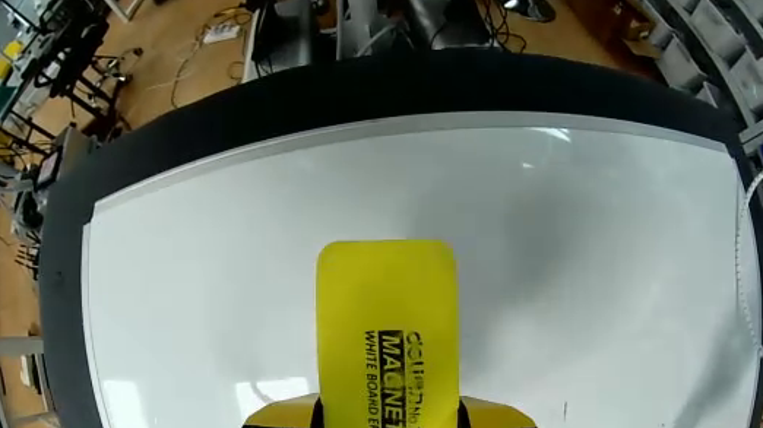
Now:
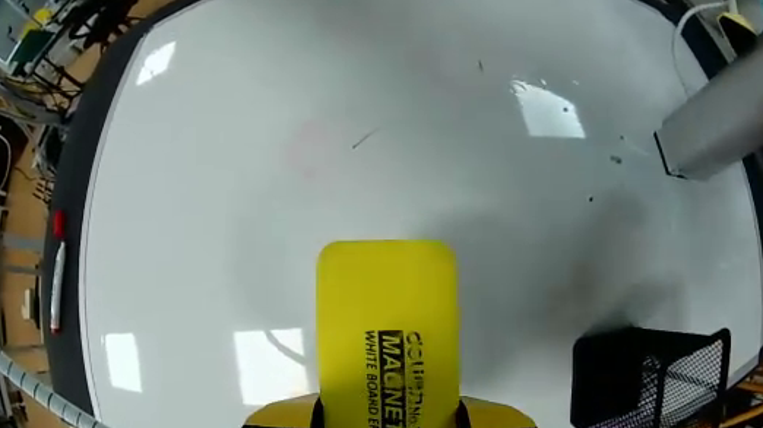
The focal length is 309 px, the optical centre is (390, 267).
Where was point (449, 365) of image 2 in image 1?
moved
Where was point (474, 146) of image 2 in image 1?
out of view
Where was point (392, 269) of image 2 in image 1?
moved
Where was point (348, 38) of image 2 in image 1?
hidden
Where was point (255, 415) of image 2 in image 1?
on the gripper
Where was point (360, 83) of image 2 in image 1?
out of view
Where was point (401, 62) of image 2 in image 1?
hidden
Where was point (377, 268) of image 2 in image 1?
moved
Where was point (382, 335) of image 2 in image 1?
moved
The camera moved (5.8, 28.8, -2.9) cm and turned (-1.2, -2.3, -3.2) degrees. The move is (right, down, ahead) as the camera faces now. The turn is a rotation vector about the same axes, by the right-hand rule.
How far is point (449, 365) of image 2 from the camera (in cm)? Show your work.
Same point in image 1: it moved, so can't triangulate
Depth by eye ≈ 9.2 cm
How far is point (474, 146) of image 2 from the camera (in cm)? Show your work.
Same point in image 1: out of view, so can't triangulate
Depth by eye ≈ 21.0 cm
